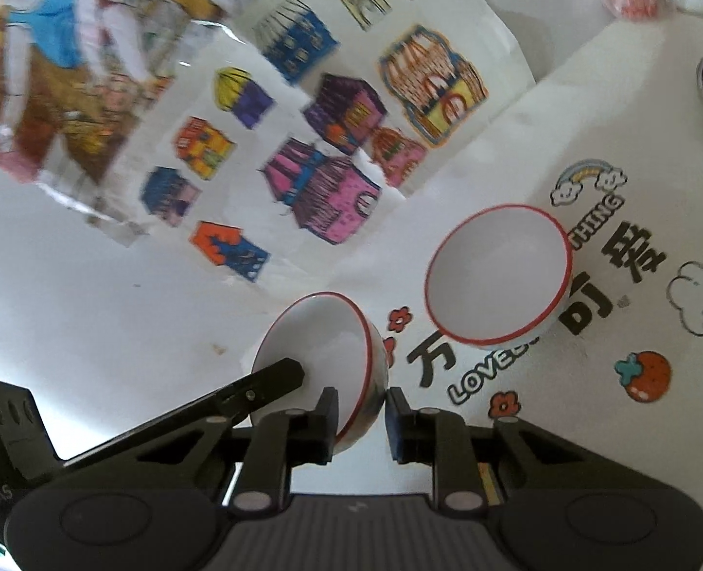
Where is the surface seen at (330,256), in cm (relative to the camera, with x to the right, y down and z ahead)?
(-2.1, -3.0, 37.3)

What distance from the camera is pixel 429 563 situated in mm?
38

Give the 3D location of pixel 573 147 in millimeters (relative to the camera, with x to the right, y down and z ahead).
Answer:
(174, -112, 230)

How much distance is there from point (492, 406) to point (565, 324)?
0.210 feet

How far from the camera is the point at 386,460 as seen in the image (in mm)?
217

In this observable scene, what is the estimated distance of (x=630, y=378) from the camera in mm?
137

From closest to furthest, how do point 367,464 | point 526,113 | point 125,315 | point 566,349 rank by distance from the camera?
point 566,349
point 367,464
point 526,113
point 125,315

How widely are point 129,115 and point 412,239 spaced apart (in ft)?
0.900

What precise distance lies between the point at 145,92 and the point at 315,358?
0.257 meters

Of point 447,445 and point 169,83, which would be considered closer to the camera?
point 447,445

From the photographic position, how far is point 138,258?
1.039 feet

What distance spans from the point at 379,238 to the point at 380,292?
0.064m

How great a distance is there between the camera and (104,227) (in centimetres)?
28.7

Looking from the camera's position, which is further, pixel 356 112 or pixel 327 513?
pixel 356 112

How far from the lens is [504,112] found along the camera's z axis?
309 mm

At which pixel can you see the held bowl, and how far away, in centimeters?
[325,346], 18.6 centimeters

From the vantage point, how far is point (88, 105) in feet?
0.717

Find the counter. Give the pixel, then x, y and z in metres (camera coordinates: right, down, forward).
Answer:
(573, 409), at (0.115, 0.063, 0.152)

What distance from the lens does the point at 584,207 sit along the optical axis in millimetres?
203
